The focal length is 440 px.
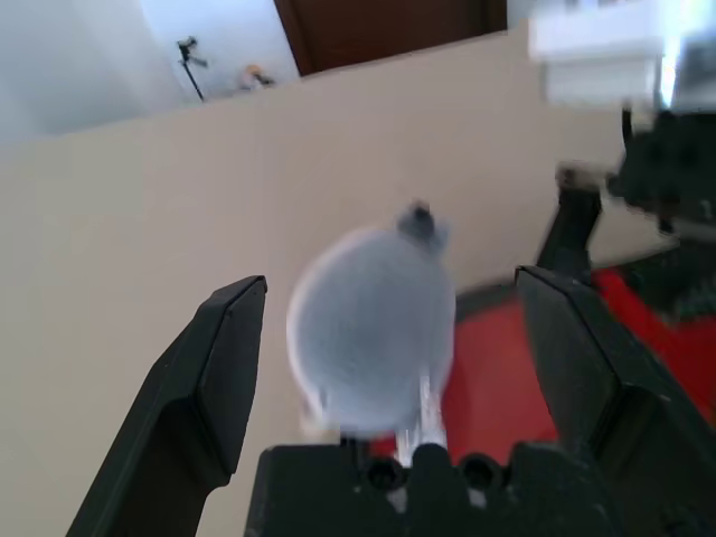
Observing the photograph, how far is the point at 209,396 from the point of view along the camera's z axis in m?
0.081

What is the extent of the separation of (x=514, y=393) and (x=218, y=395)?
172 millimetres

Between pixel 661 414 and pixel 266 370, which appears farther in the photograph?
pixel 266 370

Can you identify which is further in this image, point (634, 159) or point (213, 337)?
point (634, 159)

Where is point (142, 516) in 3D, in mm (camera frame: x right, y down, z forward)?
(-32, 36, 65)

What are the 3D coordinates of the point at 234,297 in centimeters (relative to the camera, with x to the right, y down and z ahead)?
(-2.9, 0.6, 10.5)

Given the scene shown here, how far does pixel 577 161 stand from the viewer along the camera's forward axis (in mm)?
356

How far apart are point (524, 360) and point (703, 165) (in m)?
0.117

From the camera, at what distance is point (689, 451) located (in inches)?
2.46

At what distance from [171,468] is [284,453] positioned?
24mm

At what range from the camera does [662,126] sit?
167 mm

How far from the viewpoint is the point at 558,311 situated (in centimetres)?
9.7

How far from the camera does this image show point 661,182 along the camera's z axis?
6.56 inches

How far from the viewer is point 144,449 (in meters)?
0.067

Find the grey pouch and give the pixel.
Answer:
(374, 330)

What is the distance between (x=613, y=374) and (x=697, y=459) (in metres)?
0.016

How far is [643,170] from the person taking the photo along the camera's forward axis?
17.1cm

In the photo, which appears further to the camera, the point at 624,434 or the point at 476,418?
the point at 476,418
